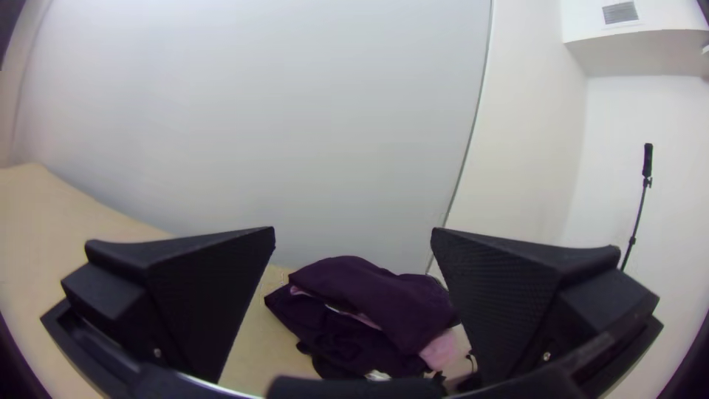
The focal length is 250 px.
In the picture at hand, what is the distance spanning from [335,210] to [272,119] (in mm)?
293

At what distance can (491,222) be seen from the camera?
808 mm

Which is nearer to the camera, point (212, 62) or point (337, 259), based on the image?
point (337, 259)

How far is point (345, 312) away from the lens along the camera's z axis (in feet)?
1.10

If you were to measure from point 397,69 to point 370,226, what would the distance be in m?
0.46

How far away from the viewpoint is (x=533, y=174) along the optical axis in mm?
751

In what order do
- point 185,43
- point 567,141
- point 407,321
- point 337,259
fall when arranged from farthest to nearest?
point 567,141
point 185,43
point 337,259
point 407,321

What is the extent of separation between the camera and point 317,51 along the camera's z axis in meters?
0.61

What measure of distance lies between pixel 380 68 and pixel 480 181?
48.5 centimetres

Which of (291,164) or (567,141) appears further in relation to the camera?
(567,141)

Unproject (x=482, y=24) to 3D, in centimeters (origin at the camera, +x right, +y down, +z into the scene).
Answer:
(48.3, -54.8, 75.9)

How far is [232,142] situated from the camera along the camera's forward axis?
57.9 centimetres

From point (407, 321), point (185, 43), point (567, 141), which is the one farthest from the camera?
point (567, 141)

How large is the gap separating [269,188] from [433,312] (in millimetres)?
481

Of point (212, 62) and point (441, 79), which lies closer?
point (212, 62)

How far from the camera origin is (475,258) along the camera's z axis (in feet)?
0.23

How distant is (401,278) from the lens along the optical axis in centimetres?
39.6

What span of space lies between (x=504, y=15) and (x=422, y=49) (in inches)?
15.40

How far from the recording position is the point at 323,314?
13.53 inches

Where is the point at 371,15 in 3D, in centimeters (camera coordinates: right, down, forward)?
(4.8, -44.5, 63.9)

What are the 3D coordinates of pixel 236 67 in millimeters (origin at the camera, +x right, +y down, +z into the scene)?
(-300, -258, 556)

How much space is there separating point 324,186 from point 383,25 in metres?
0.49

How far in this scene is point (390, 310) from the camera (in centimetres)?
29.9
